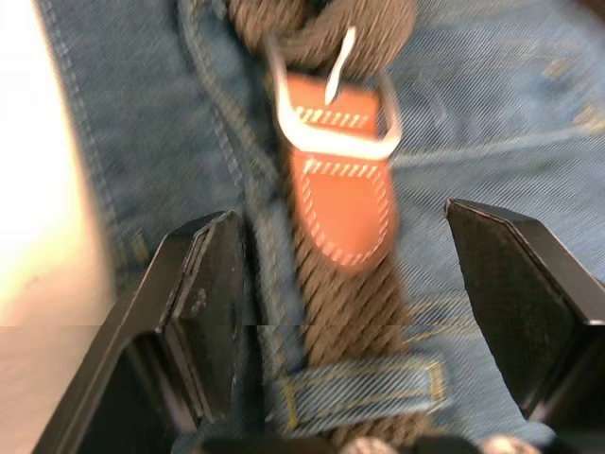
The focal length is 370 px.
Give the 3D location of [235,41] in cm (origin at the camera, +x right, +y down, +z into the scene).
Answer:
(-2.2, -6.0, 12.2)

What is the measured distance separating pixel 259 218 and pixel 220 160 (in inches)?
0.92

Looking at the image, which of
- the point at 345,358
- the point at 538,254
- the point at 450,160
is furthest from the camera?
the point at 450,160

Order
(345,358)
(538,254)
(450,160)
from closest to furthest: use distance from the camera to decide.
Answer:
(538,254) → (345,358) → (450,160)

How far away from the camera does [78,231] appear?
106 millimetres

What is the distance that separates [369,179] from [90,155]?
86 mm

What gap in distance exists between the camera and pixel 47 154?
0.110 meters

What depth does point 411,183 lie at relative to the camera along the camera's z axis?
0.130 m

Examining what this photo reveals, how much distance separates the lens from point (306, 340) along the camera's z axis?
98 millimetres

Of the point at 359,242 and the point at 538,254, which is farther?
the point at 359,242

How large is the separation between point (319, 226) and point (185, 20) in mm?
82

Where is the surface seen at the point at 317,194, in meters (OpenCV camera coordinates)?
(0.004, -0.008, 0.108)

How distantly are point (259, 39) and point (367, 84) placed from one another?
0.124 ft

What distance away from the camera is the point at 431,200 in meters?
0.130

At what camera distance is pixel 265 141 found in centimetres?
11.3

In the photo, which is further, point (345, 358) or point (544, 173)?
point (544, 173)

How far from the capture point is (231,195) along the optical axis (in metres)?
0.111

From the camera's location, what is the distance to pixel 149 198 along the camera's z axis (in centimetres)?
11.0

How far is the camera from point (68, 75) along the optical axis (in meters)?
0.120

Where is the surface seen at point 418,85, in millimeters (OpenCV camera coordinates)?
(44, -52, 141)

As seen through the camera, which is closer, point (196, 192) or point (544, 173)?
point (196, 192)

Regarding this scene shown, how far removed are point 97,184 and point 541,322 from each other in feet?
0.385

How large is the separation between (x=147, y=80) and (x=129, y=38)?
17 millimetres
